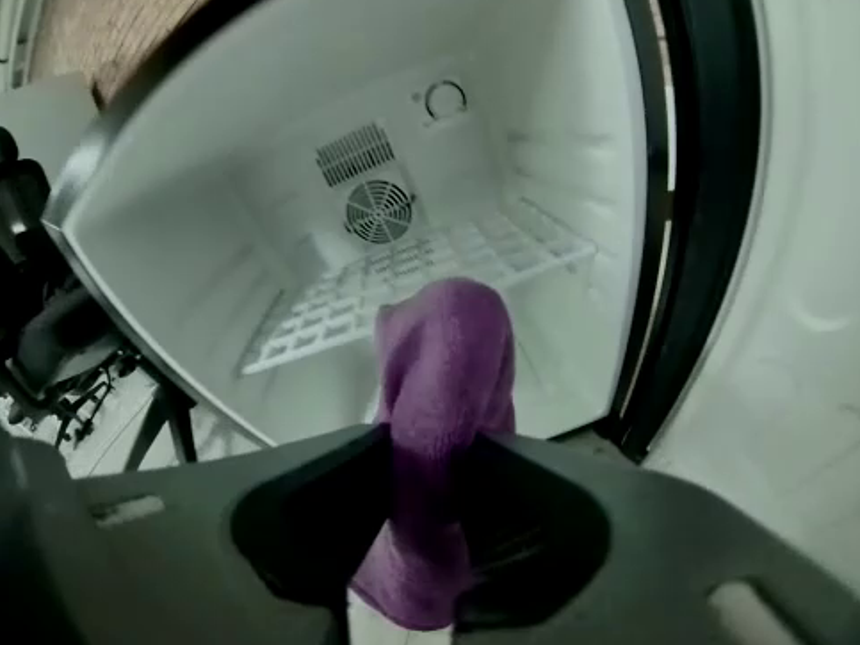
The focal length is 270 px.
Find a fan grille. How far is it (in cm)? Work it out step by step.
Location: (380, 211)
Opposite edges: (346, 212), (412, 212)
Span in the image = 412 - 346 = 66 px
Actual span ~ 8.1 cm
Depth = focal length * actual span / span in the image = 270 * 8.1 / 66 = 33.1 cm
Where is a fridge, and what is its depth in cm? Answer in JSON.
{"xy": [415, 104], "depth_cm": 25.5}
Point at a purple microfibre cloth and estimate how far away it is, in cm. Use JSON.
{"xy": [444, 344], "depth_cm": 9.2}
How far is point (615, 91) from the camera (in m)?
0.099
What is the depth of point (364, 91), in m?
0.240
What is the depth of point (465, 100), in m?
0.253
